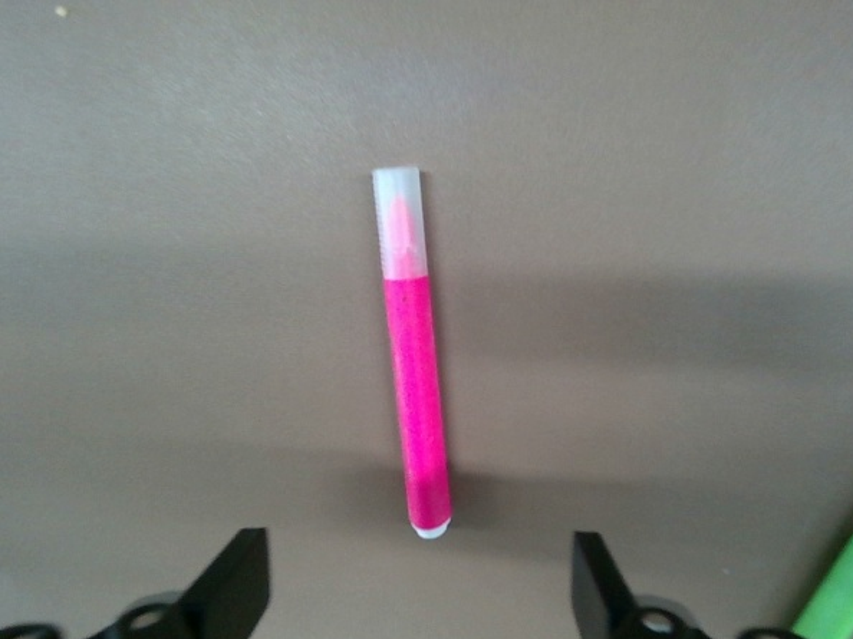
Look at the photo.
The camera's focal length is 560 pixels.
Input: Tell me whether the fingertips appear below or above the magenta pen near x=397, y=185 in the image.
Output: below
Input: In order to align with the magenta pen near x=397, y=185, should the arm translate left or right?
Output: left
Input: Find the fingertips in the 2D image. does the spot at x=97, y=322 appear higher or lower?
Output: higher
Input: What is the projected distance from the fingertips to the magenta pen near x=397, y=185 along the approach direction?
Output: 3.3 centimetres
